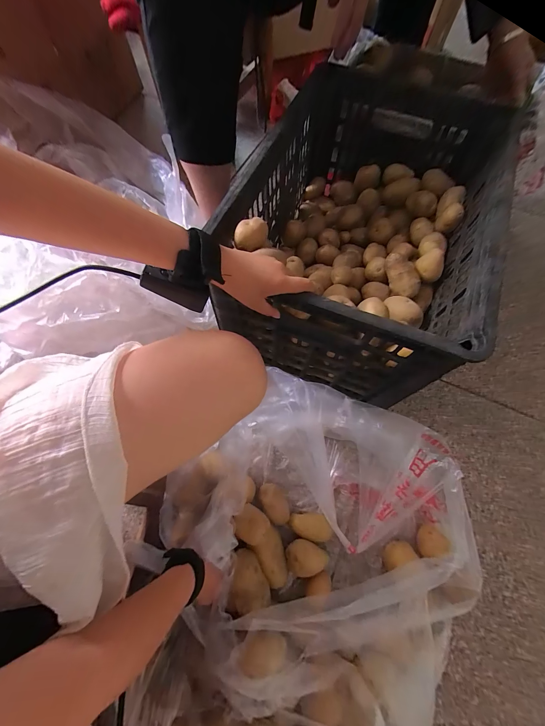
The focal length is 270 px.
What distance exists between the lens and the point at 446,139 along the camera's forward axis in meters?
0.481

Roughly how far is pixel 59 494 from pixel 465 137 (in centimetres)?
73.9

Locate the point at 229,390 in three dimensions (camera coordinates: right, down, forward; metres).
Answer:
(-0.037, 0.024, 0.234)

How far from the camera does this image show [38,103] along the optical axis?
1.994 ft

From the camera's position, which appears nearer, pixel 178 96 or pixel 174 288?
pixel 174 288

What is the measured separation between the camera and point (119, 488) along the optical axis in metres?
0.207

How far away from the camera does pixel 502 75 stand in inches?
21.64

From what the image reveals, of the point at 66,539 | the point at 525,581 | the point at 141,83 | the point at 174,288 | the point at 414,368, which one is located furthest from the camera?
the point at 141,83

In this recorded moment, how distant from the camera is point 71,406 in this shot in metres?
0.195

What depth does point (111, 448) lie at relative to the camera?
0.197 metres

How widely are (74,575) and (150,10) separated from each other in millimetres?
629

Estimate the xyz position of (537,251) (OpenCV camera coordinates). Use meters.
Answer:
(0.671, -0.282, 0.691)

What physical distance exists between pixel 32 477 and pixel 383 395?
44.4 cm

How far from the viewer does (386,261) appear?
429 mm

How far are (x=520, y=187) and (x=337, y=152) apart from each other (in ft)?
1.198

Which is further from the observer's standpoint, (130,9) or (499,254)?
(130,9)

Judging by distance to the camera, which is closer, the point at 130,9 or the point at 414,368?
the point at 414,368

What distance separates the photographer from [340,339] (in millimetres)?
361

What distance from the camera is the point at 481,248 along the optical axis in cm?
34.9

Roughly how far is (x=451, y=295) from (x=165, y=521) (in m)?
0.534

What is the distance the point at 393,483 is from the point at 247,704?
31.8cm

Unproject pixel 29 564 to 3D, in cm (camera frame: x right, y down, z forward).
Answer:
(-15.9, 13.1, 17.8)

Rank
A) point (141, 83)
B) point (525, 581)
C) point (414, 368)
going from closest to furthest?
point (414, 368) → point (525, 581) → point (141, 83)
